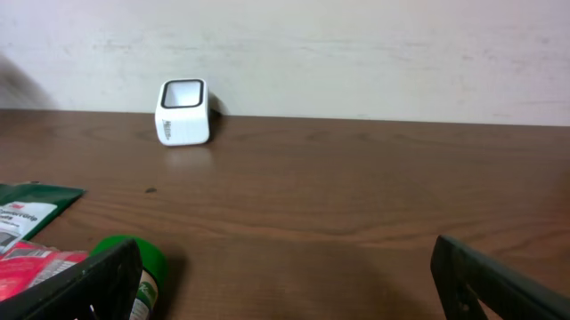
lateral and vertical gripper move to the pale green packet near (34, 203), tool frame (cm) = 31.4 left; 13.0 down
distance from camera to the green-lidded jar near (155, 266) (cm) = 23.7
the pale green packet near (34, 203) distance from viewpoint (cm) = 36.1
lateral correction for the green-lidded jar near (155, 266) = left
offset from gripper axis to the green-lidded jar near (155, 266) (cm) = 10.5 left; 10.8 down
